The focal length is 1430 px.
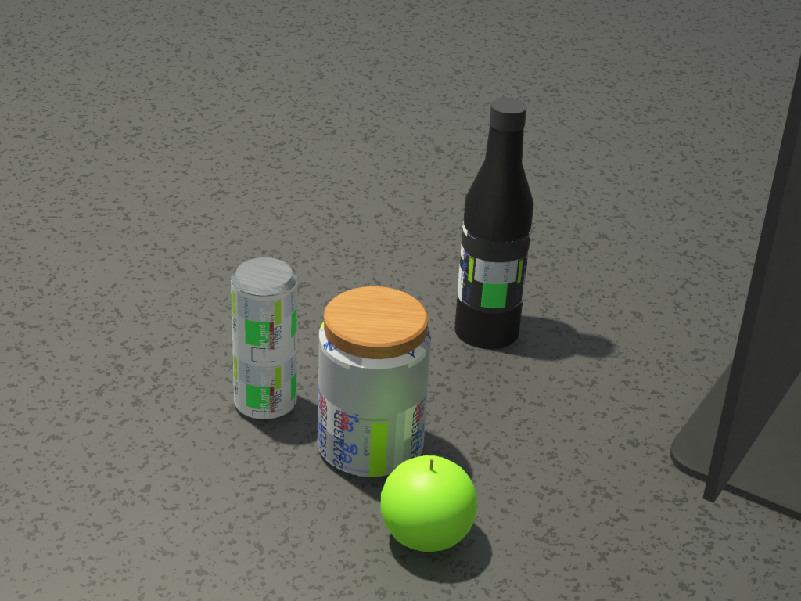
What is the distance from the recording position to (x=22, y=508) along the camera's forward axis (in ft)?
3.615

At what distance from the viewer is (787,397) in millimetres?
1246

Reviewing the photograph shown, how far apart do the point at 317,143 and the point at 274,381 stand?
496mm

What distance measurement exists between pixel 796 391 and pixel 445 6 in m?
0.892

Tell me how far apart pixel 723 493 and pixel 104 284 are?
60.4 cm

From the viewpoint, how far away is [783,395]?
1051 millimetres

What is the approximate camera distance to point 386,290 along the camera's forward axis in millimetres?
1133

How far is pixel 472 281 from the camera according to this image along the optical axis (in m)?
1.268

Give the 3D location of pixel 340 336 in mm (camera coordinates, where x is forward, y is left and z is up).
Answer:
(1081, 45, -27)

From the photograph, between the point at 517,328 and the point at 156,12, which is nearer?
the point at 517,328

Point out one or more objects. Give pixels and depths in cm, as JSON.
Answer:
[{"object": "bottle", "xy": [496, 235], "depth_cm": 123.2}]

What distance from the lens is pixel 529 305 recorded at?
136.2 centimetres

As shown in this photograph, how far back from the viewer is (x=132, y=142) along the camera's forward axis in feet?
5.220

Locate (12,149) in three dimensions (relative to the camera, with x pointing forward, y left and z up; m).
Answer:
(1.566, 0.424, 0.165)

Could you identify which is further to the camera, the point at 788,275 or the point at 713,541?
the point at 713,541

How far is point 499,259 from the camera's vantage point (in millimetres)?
1246

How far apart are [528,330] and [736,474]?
0.255m

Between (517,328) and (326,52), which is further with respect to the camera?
(326,52)
